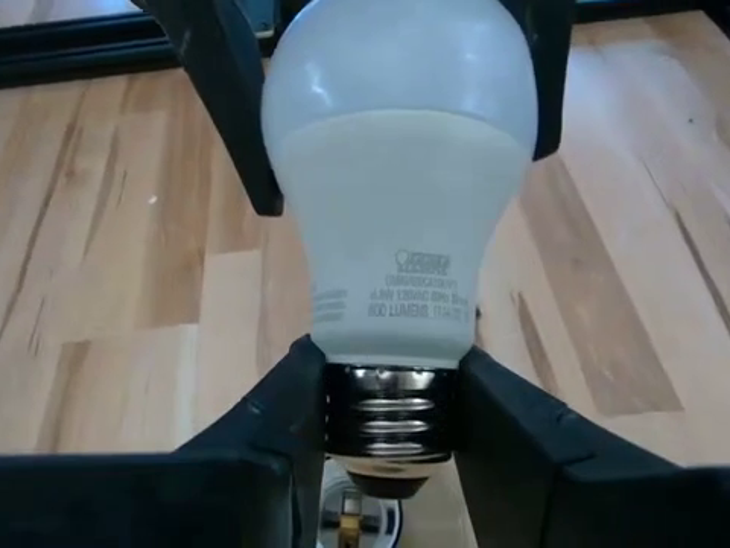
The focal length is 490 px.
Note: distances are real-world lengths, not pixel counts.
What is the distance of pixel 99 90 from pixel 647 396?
0.50 m

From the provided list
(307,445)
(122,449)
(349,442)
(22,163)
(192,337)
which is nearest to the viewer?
(307,445)

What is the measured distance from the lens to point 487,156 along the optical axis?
0.312 feet

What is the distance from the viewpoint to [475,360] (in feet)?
0.31

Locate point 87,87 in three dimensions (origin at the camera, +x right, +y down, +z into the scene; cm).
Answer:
(-26.7, -17.9, 45.4)

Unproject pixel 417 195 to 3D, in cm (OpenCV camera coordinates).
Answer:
(1.0, -1.5, 9.3)

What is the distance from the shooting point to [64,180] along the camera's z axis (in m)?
0.38

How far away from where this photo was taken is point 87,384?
0.932 ft

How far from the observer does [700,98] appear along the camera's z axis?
41.7 centimetres

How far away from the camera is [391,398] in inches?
3.63

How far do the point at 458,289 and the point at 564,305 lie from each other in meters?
0.24

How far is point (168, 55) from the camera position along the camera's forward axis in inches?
17.93

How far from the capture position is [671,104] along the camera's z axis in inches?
16.28

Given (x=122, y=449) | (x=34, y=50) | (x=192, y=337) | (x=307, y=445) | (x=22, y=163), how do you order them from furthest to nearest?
(x=34, y=50)
(x=22, y=163)
(x=192, y=337)
(x=122, y=449)
(x=307, y=445)

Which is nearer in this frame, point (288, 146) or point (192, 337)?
point (288, 146)

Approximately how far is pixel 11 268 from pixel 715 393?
452 millimetres

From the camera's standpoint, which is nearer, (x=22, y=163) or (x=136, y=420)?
(x=136, y=420)

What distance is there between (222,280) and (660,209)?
30.4 cm

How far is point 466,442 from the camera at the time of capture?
0.282 feet

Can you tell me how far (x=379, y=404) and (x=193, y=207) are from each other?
0.31 m

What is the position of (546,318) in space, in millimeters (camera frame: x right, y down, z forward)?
(109, 27, 306)

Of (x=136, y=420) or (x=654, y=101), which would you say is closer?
(x=136, y=420)

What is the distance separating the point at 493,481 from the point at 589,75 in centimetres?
45.1
